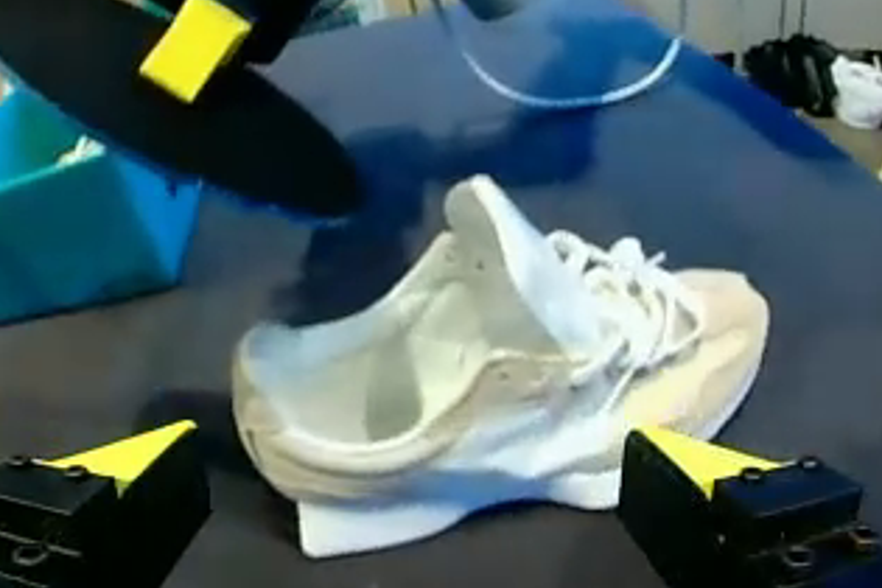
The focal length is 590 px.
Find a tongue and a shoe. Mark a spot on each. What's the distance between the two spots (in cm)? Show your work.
Tongue: at (530, 292), depth ≈ 20.9 cm
Shoe: at (494, 385), depth ≈ 22.2 cm
Offset in the image plane ≈ 4.0 cm
Depth offset = 22.2 - 20.9 = 1.3 cm
Total distance = √(offset in the image plane² + depth offset²) = √(4.0² + 1.3²) = 4.2 cm
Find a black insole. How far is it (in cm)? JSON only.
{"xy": [65, 40], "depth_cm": 15.9}
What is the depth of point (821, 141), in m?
0.492
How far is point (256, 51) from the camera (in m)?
0.282
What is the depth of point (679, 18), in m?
2.163
